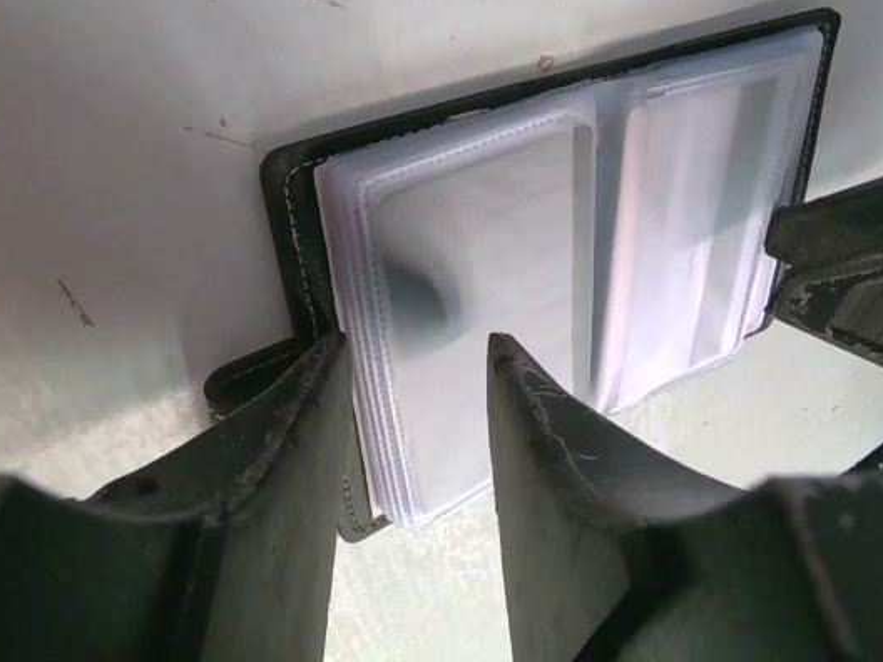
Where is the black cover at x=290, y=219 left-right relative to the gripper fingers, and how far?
Left: 0.9 inches

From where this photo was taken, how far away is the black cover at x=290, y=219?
Roughly 5.4 inches

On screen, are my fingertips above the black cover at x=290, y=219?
No

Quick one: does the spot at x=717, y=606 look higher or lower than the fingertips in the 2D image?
Lower

